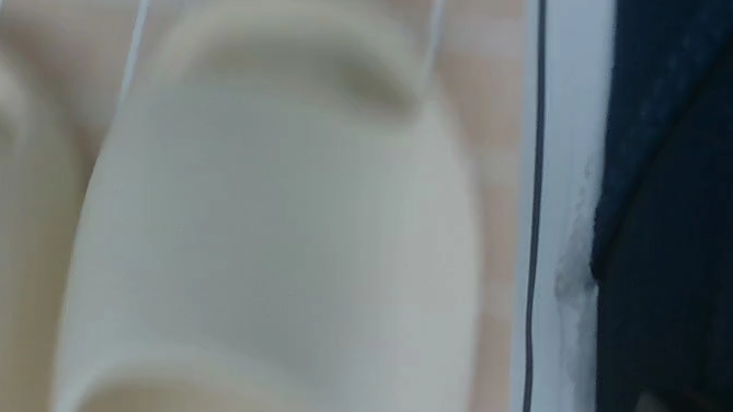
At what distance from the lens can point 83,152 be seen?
0.319 m

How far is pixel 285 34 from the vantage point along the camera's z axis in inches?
11.63

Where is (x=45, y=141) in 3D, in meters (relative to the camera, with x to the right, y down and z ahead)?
(-0.096, -0.019, 0.293)

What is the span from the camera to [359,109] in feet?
0.885

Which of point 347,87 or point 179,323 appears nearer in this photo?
point 179,323

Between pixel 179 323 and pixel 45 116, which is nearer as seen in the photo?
pixel 179 323

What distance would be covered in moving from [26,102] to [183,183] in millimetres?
83

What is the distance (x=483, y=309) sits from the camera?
30.3 centimetres

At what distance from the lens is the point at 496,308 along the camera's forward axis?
0.994 ft

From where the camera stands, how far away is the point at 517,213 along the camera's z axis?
310 mm

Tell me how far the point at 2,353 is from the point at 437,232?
0.380 feet

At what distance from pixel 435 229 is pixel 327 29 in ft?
0.240

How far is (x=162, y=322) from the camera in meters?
0.208

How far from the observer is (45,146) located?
0.957ft

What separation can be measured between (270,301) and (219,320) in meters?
0.013

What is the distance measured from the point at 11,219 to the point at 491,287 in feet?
0.465

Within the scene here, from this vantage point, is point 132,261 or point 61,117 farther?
point 61,117

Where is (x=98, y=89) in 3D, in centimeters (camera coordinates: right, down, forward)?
(-8.9, -3.9, 32.7)

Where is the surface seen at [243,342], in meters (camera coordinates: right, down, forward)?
(-0.026, 0.029, 0.207)

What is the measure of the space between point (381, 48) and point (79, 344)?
12.8 centimetres

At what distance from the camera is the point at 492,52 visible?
0.326 metres
